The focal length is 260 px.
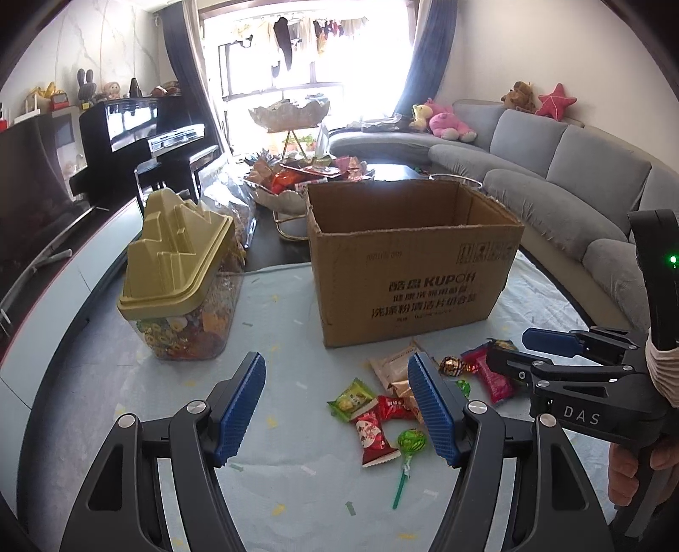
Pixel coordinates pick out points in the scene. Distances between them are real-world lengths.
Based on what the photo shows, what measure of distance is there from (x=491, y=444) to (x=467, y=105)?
2.87m

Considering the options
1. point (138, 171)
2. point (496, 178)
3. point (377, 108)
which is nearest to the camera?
point (496, 178)

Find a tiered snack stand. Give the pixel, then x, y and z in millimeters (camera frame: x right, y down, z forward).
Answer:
(293,115), at (-89, -362, 454)

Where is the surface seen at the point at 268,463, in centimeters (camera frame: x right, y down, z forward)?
(-6.3, 16.2, 19.6)

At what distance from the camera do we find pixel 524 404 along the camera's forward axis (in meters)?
0.22

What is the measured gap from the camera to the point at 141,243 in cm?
21.0

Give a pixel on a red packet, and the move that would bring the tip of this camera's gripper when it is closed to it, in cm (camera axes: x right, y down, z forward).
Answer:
(374, 437), offset (3.3, 9.6, 7.0)

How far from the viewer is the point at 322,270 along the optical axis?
0.743ft

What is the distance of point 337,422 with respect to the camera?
0.759ft

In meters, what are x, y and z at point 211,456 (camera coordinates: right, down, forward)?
(-0.036, 0.048, 0.058)

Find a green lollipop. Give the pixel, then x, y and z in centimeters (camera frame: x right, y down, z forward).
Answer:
(411, 442), at (6.5, 13.3, 19.2)

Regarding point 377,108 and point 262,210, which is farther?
point 377,108

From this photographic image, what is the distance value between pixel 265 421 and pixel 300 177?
447 mm

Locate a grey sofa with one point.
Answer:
(573, 170)

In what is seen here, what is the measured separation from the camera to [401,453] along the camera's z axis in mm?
200

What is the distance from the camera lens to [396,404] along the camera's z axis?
8.96 inches

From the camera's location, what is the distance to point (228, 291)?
1.126 ft

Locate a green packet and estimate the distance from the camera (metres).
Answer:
(352,399), 0.235 metres

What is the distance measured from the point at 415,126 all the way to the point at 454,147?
0.69m

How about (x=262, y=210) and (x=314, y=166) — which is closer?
(x=314, y=166)

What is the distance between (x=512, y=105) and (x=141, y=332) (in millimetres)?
2472

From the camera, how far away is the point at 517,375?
0.404 feet

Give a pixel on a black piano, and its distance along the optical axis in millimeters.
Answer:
(140, 128), 1264 millimeters
